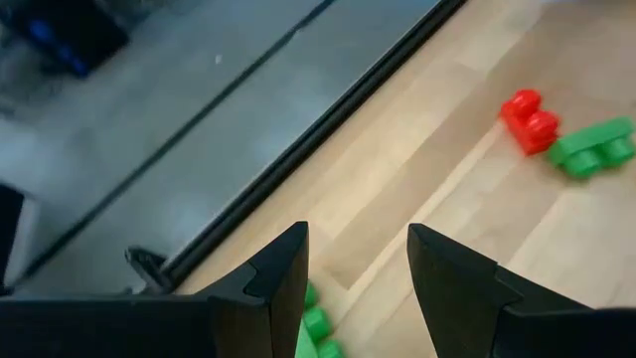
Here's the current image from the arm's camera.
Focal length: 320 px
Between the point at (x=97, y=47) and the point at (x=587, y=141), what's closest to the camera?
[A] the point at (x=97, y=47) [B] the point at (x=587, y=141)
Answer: [B] the point at (x=587, y=141)
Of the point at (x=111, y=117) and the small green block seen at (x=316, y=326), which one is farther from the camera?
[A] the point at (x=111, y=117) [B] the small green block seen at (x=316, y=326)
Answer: [A] the point at (x=111, y=117)
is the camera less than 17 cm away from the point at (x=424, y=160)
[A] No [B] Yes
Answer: [A] No
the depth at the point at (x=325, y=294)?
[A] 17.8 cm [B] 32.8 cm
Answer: [B] 32.8 cm
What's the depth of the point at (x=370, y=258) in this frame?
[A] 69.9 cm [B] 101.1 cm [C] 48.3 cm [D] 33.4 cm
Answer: [D] 33.4 cm
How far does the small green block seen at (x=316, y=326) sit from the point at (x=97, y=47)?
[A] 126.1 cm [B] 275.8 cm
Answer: [B] 275.8 cm
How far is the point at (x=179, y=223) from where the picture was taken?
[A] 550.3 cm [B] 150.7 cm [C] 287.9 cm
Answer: [B] 150.7 cm
